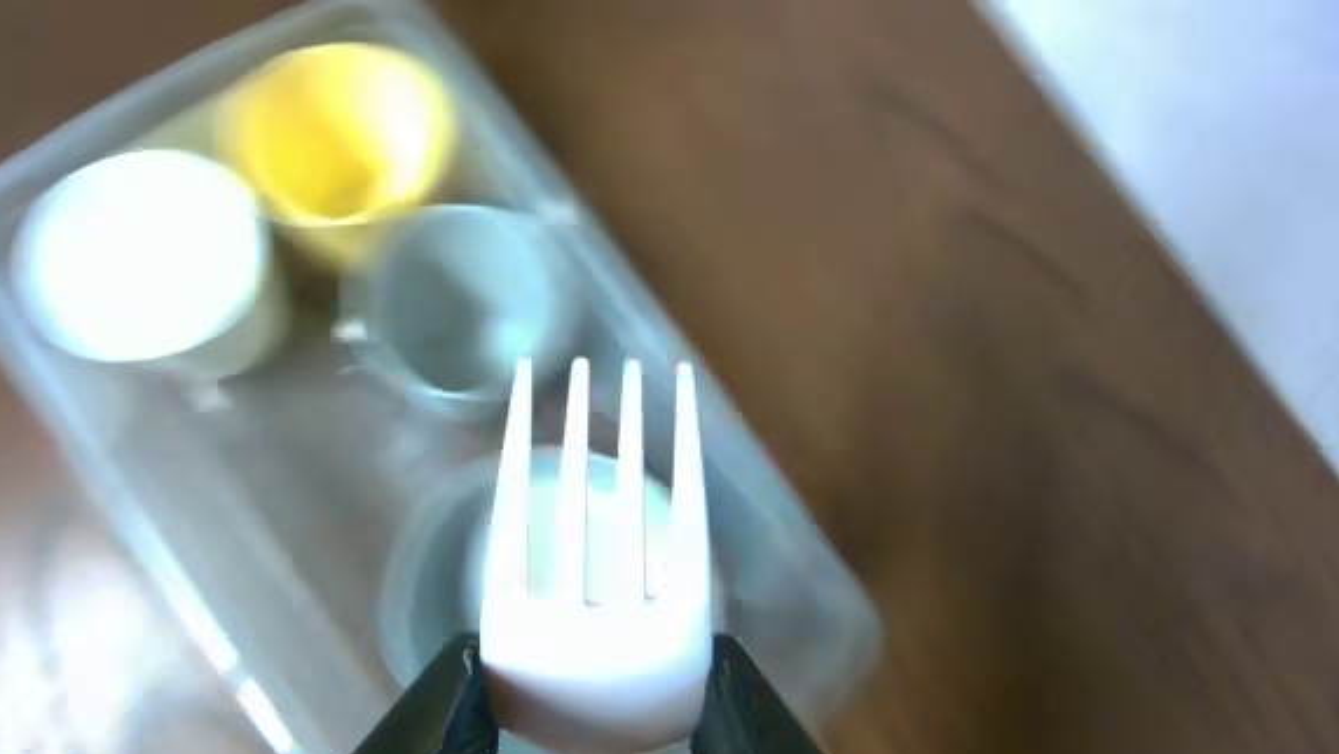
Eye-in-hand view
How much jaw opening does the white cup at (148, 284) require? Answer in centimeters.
around 9 centimeters
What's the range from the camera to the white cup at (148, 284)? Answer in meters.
around 0.27 meters
